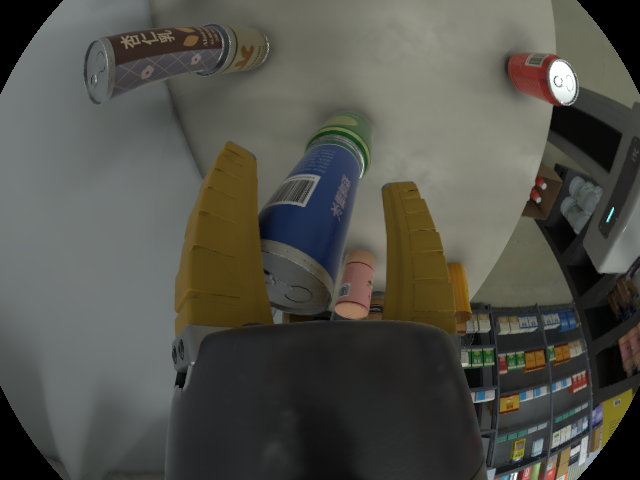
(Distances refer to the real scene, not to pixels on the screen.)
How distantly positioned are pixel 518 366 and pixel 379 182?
2.596 metres

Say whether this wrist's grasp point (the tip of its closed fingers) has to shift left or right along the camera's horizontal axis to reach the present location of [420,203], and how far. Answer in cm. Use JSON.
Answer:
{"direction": "right", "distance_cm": 5.7}

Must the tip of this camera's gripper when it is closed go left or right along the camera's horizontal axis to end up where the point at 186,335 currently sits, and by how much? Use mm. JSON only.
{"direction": "left", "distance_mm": 21}

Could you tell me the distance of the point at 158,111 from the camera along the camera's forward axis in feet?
0.818

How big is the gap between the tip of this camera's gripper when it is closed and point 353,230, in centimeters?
26.6

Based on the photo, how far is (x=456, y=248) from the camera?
0.352m

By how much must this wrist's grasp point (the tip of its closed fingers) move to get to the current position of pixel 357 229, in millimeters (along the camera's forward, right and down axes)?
(253, 75, -3)

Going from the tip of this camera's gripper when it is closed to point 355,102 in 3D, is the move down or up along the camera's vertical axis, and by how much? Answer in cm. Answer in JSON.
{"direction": "up", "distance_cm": 16.2}

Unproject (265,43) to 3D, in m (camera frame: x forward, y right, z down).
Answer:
(0.181, -0.070, -0.251)

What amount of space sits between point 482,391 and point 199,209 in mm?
2327

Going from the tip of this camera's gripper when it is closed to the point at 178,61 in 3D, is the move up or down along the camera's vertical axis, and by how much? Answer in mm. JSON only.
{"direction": "up", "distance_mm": 128}

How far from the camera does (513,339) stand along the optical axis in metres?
1.644

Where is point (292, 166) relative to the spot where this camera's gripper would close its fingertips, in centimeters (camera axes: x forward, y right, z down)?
(19.3, -3.9, -10.2)

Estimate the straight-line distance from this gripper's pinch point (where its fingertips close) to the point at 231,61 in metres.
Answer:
0.194

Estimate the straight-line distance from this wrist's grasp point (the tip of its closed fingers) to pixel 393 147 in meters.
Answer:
0.202

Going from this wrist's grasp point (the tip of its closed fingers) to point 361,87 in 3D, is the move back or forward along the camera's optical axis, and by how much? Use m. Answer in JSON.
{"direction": "forward", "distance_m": 0.082}

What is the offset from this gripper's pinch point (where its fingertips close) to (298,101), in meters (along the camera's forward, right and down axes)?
(0.114, -0.024, -0.174)

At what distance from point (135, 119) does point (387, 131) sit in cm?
39.7

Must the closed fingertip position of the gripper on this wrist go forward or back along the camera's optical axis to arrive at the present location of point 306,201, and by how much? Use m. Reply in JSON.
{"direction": "back", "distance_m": 0.035}

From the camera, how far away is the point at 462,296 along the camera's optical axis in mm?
312
